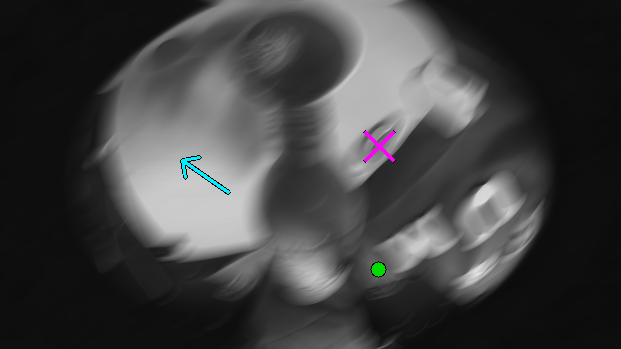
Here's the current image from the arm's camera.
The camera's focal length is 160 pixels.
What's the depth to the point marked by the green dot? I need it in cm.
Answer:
about 8.5 centimetres
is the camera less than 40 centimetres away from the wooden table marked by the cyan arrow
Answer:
yep
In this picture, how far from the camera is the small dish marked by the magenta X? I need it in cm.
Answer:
about 42.2 centimetres
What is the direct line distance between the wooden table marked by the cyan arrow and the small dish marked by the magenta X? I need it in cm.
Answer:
about 45.7 centimetres
